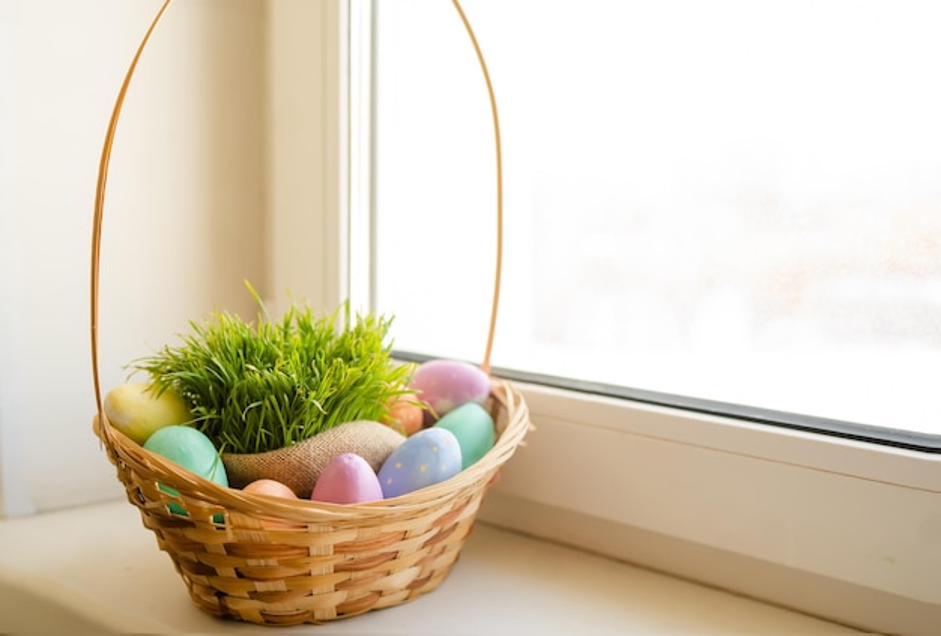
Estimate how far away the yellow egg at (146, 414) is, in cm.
58.1
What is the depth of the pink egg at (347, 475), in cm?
54.6
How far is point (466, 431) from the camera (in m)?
0.653
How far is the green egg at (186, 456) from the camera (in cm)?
54.9
